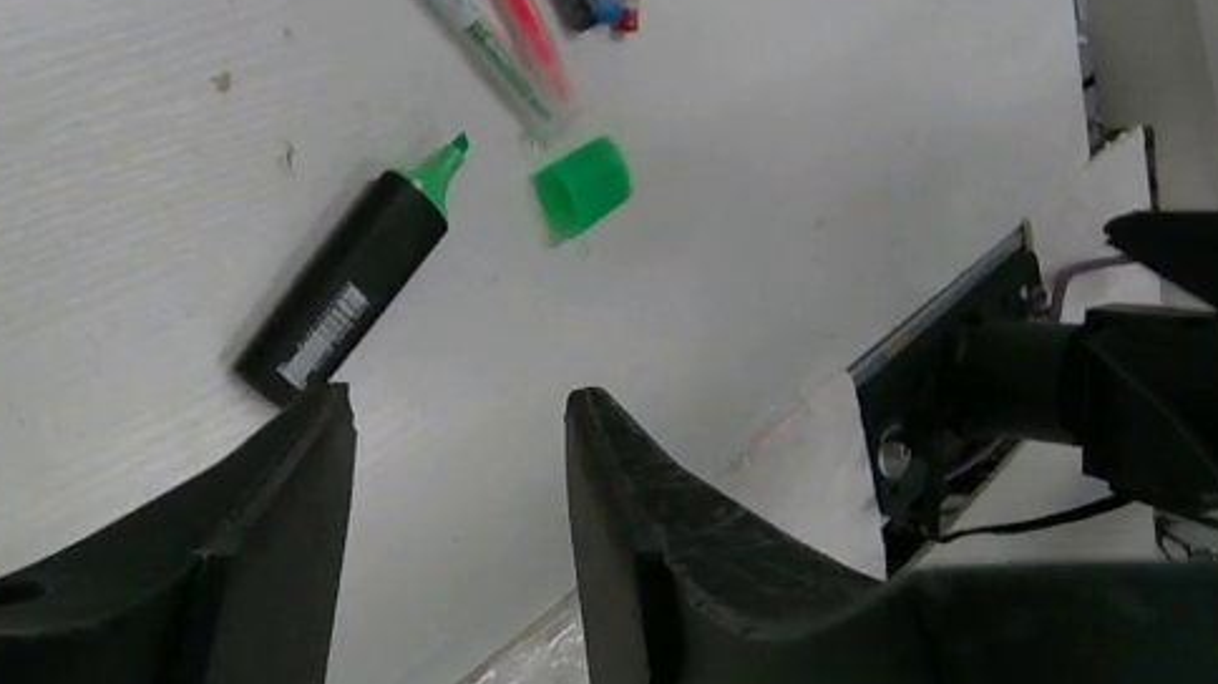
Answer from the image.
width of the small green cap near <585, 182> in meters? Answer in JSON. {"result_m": 0.034}
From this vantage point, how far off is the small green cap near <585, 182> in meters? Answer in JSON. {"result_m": 0.334}
